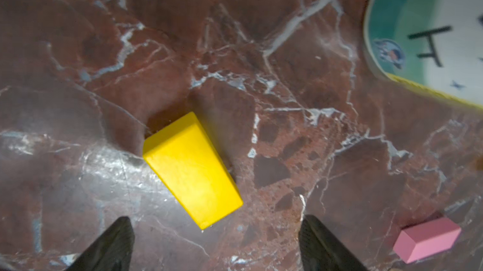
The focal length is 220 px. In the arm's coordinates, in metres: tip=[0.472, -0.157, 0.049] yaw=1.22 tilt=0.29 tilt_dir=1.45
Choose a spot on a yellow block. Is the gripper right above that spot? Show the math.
Yellow block: at (191, 170)
Going straight down, the gripper lands at: (205, 191)
Gap right in the picture: about -0.006 m
Gap up in the picture: about 0.014 m
Picture right, in the arm's axes = (cos(yaw), sin(yaw)) = (cos(1.22), sin(1.22)) = (0.344, 0.939)
Picture up, in the arm's axes = (-sin(yaw), cos(yaw)) = (-0.939, 0.344)
Move = gap right * picture right + gap up * picture up = -0.006 * (0.344, 0.939) + 0.014 * (-0.939, 0.344) = (-0.015, -0.001) m
Target = tip + move = (0.472, -0.157) + (-0.015, -0.001) = (0.457, -0.158) m
Distance to move = sqrt((-0.015)^2 + (-0.001)^2) = 0.015 m
Lined up (within 0.02 m)? 0.015 < 0.02, so yes
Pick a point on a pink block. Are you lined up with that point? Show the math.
Pink block: at (425, 238)
Going straight down, the gripper lands at: (205, 191)
Gap right in the picture: about 0.217 m
Gap up in the picture: about -0.111 m
Picture right, in the arm's axes = (cos(yaw), sin(yaw)) = (cos(1.22), sin(1.22)) = (0.344, 0.939)
Picture up, in the arm's axes = (-sin(yaw), cos(yaw)) = (-0.939, 0.344)
Move = gap right * picture right + gap up * picture up = 0.217 * (0.344, 0.939) + (-0.111) * (-0.939, 0.344) = (0.179, 0.166) m
Target = tip + move = (0.472, -0.157) + (0.179, 0.166) = (0.651, 0.009) m
Distance to move = sqrt(0.179^2 + 0.166^2) = 0.244 m
Lined up (within 0.02 m)? 0.244 >= 0.02, so no
